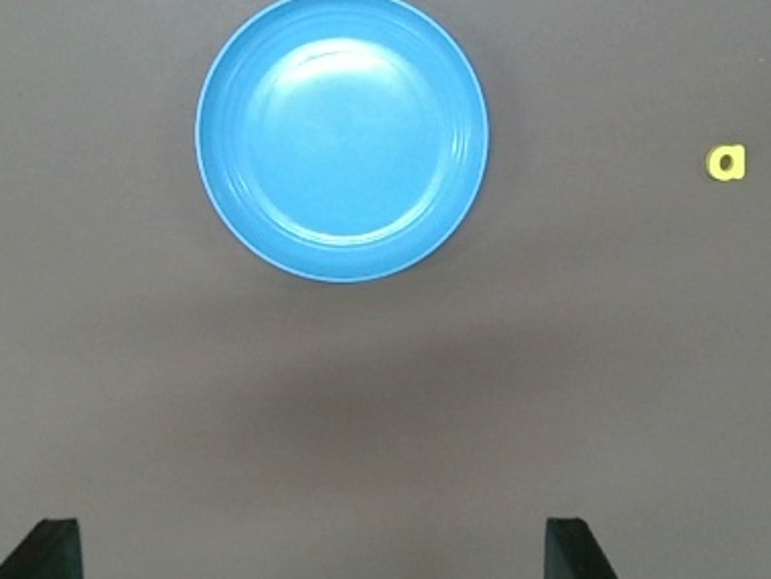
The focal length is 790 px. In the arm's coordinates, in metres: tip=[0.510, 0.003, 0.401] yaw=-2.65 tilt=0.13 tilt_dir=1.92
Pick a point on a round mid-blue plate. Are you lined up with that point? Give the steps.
Round mid-blue plate: at (343, 126)
Going straight down, the gripper lands at: (361, 201)
Gap right in the image ≈ -0.011 m
Gap up in the image ≈ 0.052 m
Image right, in the arm's axes = (cos(yaw), sin(yaw)) = (cos(-2.65), sin(-2.65)) = (-0.882, -0.472)
Image up, in the arm's axes = (-sin(yaw), cos(yaw)) = (0.472, -0.882)
Move = gap right × image right + gap up × image up = -0.011 × (-0.882, -0.472) + 0.052 × (0.472, -0.882) = (0.034, -0.041) m
Target = tip + move = (0.510, 0.003) + (0.034, -0.041) = (0.544, -0.038) m
Length of the move = √(0.034² + (-0.041)²) = 0.053 m
Lined up (within 0.02 m)? 0.053 ≥ 0.02, so no
